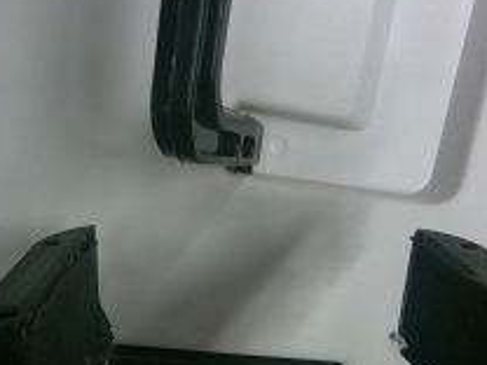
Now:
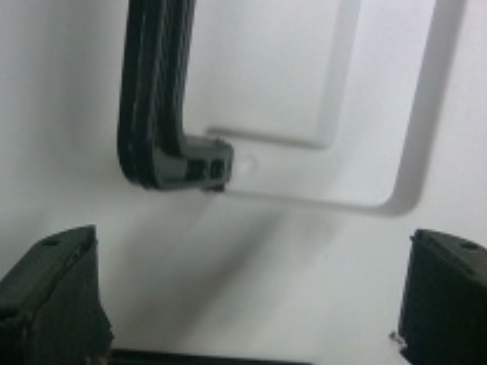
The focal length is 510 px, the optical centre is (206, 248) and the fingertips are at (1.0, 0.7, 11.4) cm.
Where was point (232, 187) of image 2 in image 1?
[261, 170]
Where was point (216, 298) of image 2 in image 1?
[242, 291]
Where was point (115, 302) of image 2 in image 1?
[121, 301]
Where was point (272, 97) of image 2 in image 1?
[307, 70]
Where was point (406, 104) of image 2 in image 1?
[447, 82]
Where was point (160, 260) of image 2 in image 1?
[181, 249]
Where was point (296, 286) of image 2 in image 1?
[327, 279]
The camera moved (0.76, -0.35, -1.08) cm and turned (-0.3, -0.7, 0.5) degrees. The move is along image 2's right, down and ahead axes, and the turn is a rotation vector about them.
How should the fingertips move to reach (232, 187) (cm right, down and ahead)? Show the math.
Match in image 1: (261, 170)
Lens distortion: small
With the camera's turn undone = (261, 170) rotated by (0.3, 0.7, -0.5) degrees = (267, 167)
Shift in x = 267 − 232 = 35 px
Pixels from centre = 267 − 206 = 61 px
Depth = (focal length × move right − pixels from centre × move ahead) ÷ shift = (510 × 0.76 − 61 × (-1.08)) ÷ 35 = (387.6 − (-65.88)) ÷ 35 = 453.48 ÷ 35 = 13.0 cm
Right of the camera = (x − centre x) × depth ÷ focal length = (232 − 206) × 13.0 ÷ 510 = 0.7 cm
Down from the camera = (y − centre y) × depth ÷ focal length = (187 − 248) × 13.0 ÷ 510 = -1.6 cm
Offset = (right, down, depth) − fingertips = (0.7, -1.6, 13.0) − (1.0, 0.7, 11.4) = (-0.3, -2.3, 1.6) cm
Between the fingers? no
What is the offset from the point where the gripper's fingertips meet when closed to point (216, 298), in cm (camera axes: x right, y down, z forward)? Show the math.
Match in image 1: (242, 291)
Lens distortion: small
With the camera's turn undone = (242, 291) rotated by (0.3, 0.7, -0.5) degrees = (249, 288)
Shift in x = 249 − 216 = 33 px
Pixels from centre = 249 − 206 = 43 px
Depth = (focal length × move right − pixels from centre × move ahead) ÷ shift = (510 × 0.76 − 43 × (-1.08)) ÷ 33 = (387.6 − (-46.44)) ÷ 33 = 434.04 ÷ 33 = 13.2 cm
Right of the camera = (x − centre x) × depth ÷ focal length = (216 − 206) × 13.2 ÷ 510 = 0.3 cm
Down from the camera = (y − centre y) × depth ÷ focal length = (298 − 248) × 13.2 ÷ 510 = 1.3 cm
Offset = (right, down, depth) − fingertips = (0.3, 1.3, 13.2) − (1.0, 0.7, 11.4) = (-0.7, 0.6, 1.8) cm
Between the fingers? no
